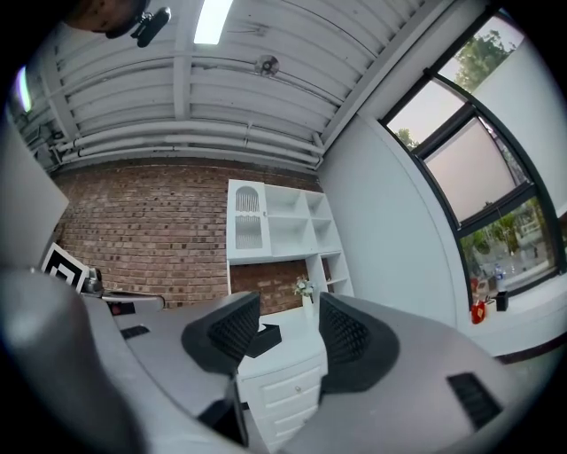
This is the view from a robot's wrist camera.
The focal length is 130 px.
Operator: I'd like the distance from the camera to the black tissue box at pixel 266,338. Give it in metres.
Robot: About 0.519 m
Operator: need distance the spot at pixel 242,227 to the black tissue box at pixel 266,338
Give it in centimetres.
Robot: About 67.4 cm
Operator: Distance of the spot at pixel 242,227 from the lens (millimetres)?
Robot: About 893 mm
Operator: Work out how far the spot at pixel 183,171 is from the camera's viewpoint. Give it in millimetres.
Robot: About 1178 mm
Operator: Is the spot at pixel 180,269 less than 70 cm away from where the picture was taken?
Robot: No
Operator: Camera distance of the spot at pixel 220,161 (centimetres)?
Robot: About 141.4 cm
